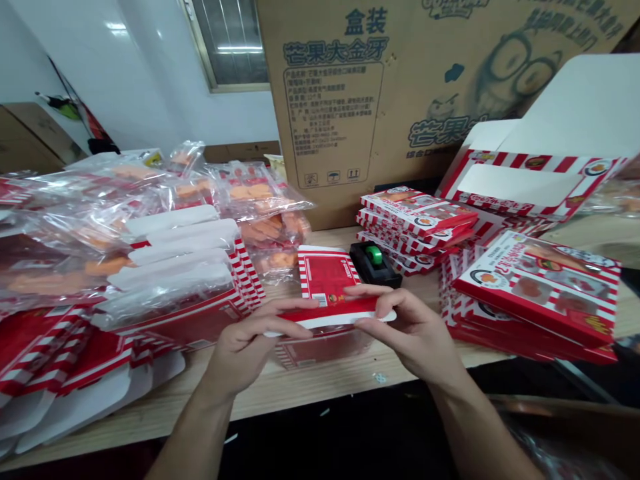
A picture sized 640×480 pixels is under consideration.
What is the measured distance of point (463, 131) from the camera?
20.35 inches

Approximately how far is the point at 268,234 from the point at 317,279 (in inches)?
7.22

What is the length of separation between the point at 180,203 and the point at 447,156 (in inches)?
25.91

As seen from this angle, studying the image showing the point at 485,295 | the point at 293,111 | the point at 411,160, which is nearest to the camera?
the point at 485,295

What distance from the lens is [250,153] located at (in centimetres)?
186.1

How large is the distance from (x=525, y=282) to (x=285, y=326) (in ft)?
0.994

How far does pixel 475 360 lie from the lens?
13.82 inches

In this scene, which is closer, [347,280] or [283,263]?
[347,280]

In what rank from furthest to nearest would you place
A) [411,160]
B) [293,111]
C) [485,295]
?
1. [411,160]
2. [293,111]
3. [485,295]

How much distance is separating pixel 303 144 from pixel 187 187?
11.13 inches

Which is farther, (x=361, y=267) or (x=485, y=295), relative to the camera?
(x=361, y=267)

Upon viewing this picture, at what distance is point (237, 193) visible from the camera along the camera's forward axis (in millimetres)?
419

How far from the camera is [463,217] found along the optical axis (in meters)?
0.421

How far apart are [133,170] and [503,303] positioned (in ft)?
2.422

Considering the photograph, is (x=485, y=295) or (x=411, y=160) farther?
(x=411, y=160)

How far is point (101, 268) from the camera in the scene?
31.8 cm

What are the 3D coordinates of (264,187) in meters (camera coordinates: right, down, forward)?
(-0.123, -0.153, 0.456)

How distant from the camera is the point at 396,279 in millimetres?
424

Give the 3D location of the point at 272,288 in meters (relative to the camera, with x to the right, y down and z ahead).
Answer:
(-0.105, 0.142, 0.458)

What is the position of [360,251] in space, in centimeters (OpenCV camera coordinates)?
(9.1, 3.4, 49.0)

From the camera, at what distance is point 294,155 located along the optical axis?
453 mm

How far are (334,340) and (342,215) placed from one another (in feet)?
1.449

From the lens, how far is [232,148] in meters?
1.848
